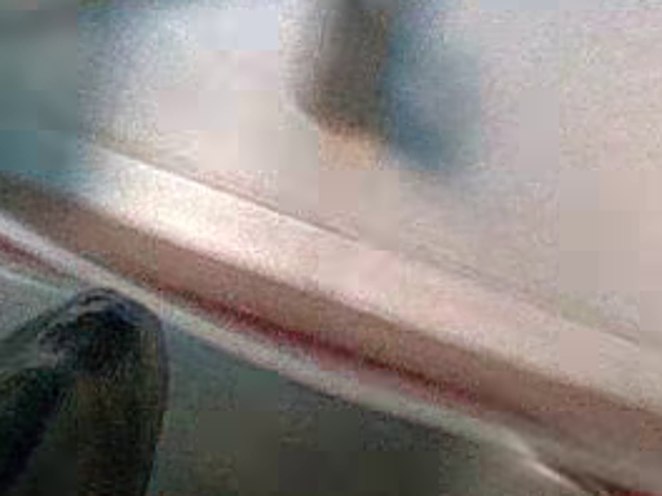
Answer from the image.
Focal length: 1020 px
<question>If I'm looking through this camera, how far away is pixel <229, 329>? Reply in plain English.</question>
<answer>Pixel <229, 329> sits about 47 cm away.</answer>
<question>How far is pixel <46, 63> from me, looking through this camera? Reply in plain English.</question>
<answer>Approximately 54 cm.</answer>
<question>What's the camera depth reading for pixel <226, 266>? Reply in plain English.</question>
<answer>About 55 cm.</answer>
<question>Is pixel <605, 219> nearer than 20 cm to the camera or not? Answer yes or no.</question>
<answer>no</answer>
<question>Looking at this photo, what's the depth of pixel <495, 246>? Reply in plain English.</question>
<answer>Maybe 54 cm.</answer>
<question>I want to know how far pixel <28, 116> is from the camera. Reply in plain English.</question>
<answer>The depth is 54 cm.</answer>
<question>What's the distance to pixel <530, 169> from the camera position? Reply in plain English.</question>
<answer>Somewhere near 53 cm.</answer>
